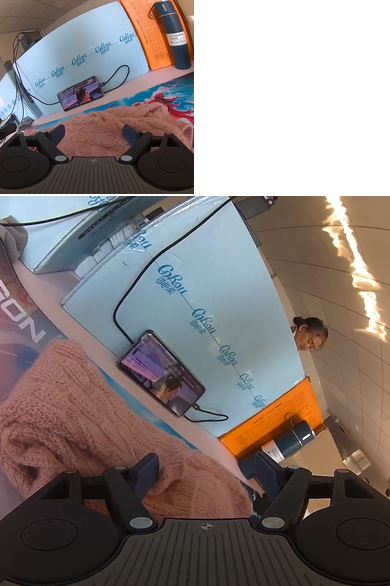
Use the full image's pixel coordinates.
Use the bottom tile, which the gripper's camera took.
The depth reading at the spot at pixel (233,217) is 24.2 centimetres.
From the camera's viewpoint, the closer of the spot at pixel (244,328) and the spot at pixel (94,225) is the spot at pixel (94,225).
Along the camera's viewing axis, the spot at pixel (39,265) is 22.1 centimetres out.
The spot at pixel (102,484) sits 8.4 centimetres from the camera.
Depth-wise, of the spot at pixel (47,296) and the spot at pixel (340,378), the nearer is the spot at pixel (47,296).
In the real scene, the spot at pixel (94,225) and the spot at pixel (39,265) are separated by 9.7 centimetres, point to point.
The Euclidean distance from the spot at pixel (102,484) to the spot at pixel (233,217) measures 33.4 centimetres.
